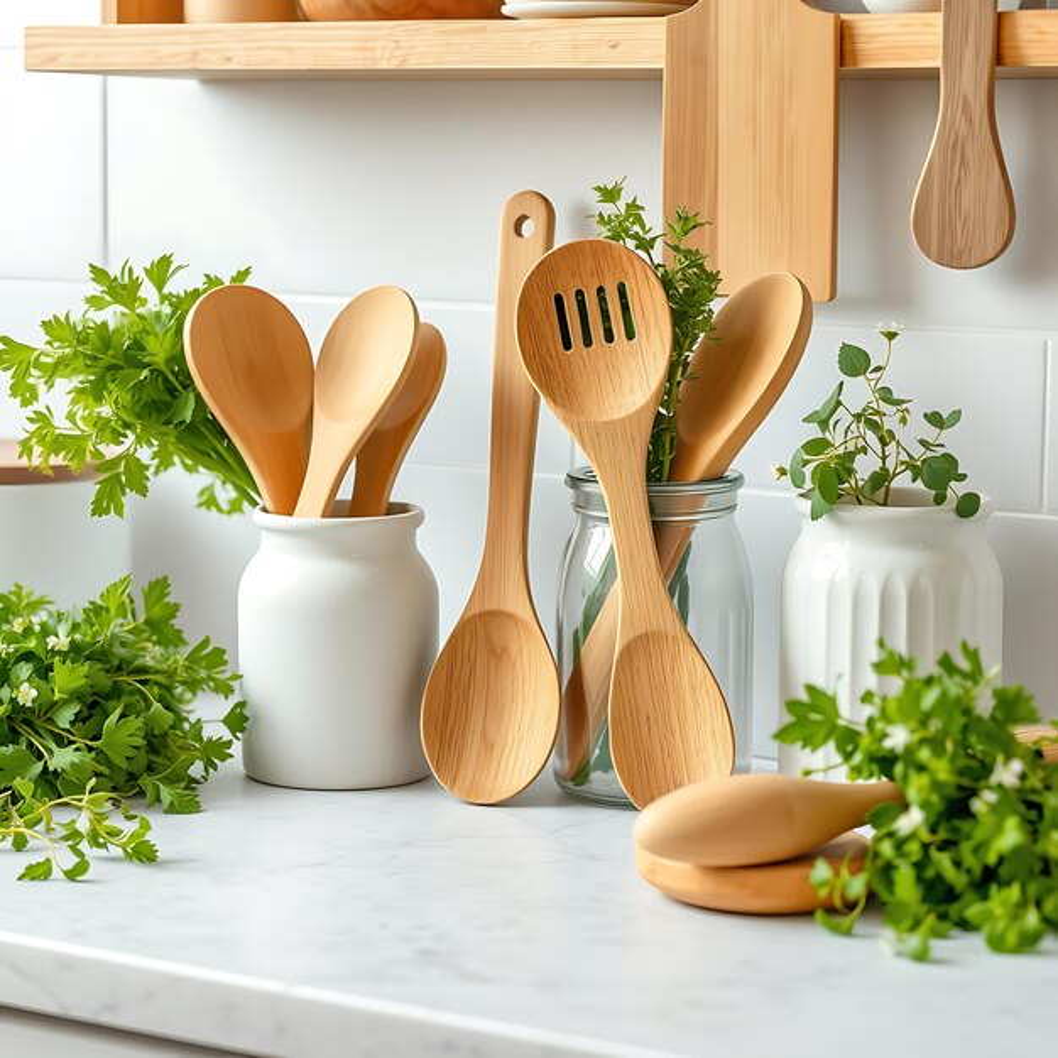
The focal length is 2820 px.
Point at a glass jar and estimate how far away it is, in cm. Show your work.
Location: (693, 595)
Edges: (582, 798), (700, 484)
Span in the image = √((700 − 582)² + (798 − 484)²) = 335 px
Physical span ≈ 16.5 cm
Distance = focal length × physical span ÷ span in the image = 2820 × 16.5 ÷ 335 = 138.9 cm
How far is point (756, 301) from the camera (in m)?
1.365
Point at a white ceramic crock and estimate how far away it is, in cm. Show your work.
Location: (337, 649)
Edges: (330, 788), (343, 518)
Span in the image = √((343 − 330)² + (788 − 518)²) = 270 px
Physical span ≈ 13.5 cm
Distance = focal length × physical span ÷ span in the image = 2820 × 13.5 ÷ 270 = 141.0 cm
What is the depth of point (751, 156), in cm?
141.8
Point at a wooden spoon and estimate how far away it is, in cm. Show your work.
Location: (499, 612)
Edges: (484, 800), (529, 191)
Span in the image = √((529 − 484)² + (800 − 191)²) = 611 px
Physical span ≈ 30.3 cm
Distance = focal length × physical span ÷ span in the image = 2820 × 30.3 ÷ 611 = 139.8 cm
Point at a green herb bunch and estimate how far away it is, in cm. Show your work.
Location: (678, 289)
Edges: (621, 181), (668, 479)
Span in the image = √((668 − 621)² + (479 − 181)²) = 302 px
Physical span ≈ 14.5 cm
Distance = focal length × physical span ÷ span in the image = 2820 × 14.5 ÷ 302 = 135.4 cm
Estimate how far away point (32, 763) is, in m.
1.346
